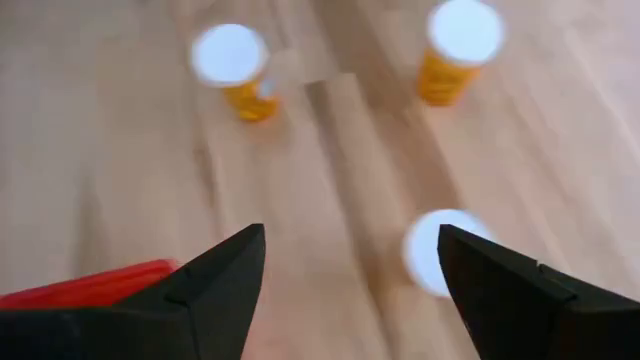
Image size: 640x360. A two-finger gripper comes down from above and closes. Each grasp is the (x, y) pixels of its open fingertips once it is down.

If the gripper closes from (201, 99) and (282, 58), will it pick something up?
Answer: Yes

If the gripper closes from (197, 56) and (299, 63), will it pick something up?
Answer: Yes

